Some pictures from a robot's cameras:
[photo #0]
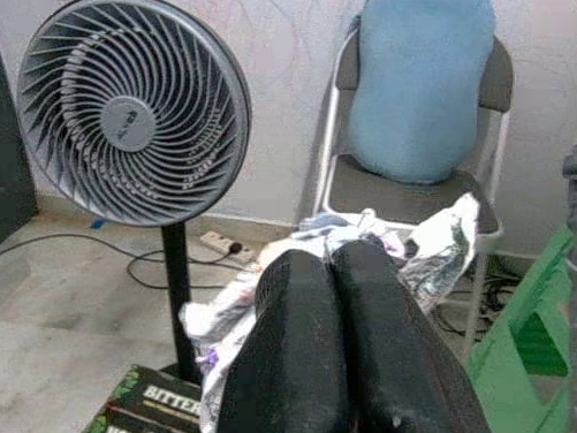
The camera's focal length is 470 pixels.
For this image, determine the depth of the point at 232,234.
approximately 145.2cm
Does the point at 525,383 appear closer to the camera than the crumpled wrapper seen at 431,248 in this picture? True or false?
false
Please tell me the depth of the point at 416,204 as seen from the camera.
approximately 96.9cm
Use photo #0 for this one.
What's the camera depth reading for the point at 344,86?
approximately 107.5cm
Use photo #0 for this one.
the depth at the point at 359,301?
approximately 7.0cm
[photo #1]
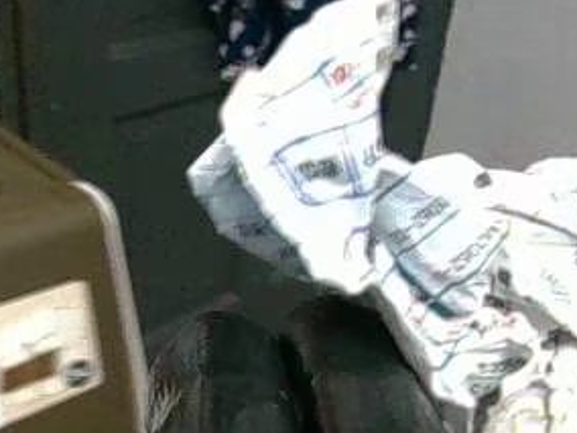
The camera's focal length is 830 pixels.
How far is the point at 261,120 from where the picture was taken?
approximately 9.0cm
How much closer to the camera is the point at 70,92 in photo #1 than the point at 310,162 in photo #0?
43.1cm
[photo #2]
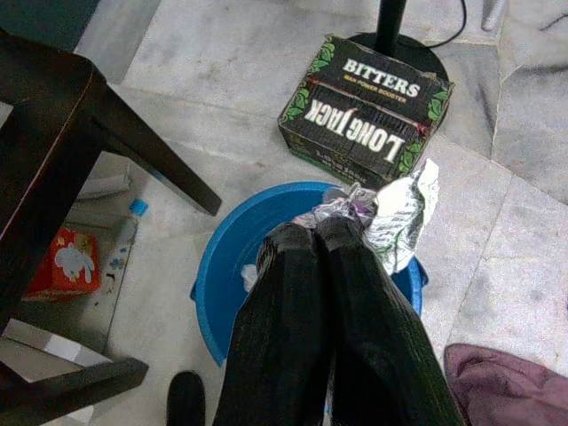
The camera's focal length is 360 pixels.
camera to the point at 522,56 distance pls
approximately 73.1cm
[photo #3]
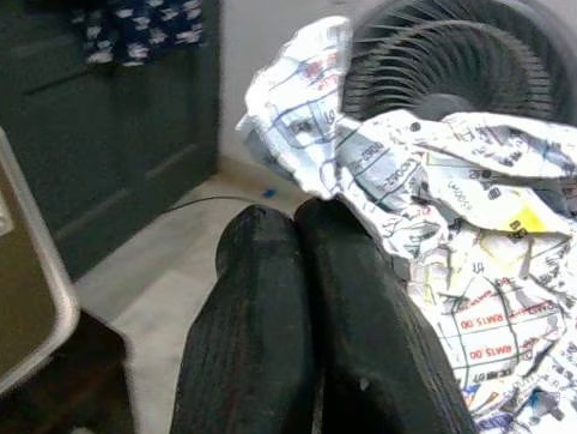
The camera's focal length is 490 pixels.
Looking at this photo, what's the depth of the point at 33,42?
approximately 84.5cm
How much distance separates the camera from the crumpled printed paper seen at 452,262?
approximately 10.8cm
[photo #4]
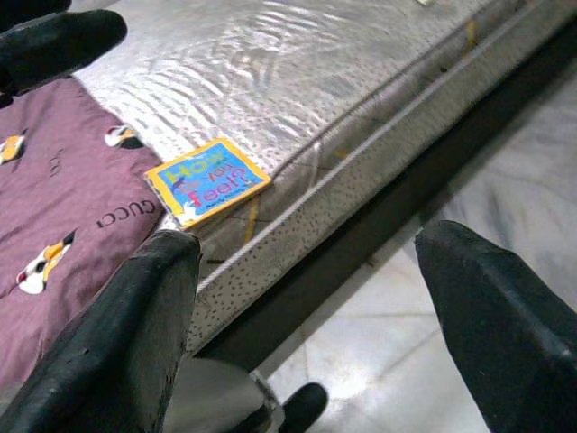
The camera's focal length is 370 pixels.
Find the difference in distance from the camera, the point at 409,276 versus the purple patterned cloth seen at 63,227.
approximately 20.7cm
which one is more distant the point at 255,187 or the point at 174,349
the point at 255,187
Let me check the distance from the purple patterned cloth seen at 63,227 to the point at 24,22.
approximately 54.3cm
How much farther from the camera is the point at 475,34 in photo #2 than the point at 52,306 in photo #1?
40.9cm
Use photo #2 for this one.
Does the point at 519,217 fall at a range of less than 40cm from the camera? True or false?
false
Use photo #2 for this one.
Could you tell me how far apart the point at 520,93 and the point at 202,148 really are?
approximately 64.9cm
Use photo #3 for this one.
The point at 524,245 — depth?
approximately 11.3cm
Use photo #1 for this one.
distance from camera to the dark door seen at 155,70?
approximately 97.0cm
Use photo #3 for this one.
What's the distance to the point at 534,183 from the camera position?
approximately 12.1cm
